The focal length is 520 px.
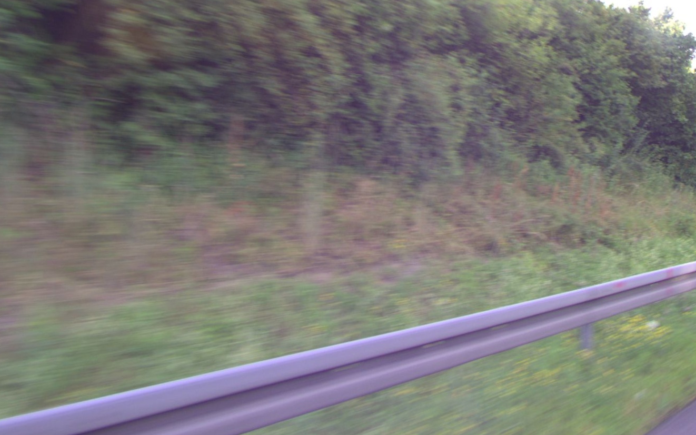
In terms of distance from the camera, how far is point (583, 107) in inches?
562

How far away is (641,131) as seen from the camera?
54.3 ft

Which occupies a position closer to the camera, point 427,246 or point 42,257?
point 42,257

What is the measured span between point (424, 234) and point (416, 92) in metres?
2.94

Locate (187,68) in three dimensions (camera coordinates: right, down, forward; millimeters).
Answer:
(-2280, -2061, 7683)

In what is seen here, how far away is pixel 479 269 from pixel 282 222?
2.89 meters

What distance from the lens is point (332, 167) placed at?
843cm

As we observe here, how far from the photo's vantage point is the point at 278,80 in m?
7.78

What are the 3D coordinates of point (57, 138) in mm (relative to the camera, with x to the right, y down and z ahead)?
(-3274, -869, 6294)

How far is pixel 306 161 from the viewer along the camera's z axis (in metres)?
7.57

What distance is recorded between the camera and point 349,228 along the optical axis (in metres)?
6.97

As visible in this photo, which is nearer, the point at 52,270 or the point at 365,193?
the point at 52,270

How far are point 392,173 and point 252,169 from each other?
2787 millimetres

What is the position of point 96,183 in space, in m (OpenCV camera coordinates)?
(-2.66, -0.36, 5.88)

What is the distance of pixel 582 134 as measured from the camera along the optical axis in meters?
14.7

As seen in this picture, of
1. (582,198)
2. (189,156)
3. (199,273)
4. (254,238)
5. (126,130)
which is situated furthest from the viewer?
(582,198)

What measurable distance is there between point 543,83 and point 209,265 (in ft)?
32.6

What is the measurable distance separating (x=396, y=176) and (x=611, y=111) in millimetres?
8449

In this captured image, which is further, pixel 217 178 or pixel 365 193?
pixel 365 193

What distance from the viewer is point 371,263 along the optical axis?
21.9 ft

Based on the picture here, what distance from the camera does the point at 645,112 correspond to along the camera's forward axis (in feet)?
54.4

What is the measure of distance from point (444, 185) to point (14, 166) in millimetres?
6354

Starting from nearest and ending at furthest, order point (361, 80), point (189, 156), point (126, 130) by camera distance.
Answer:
point (126, 130) → point (189, 156) → point (361, 80)
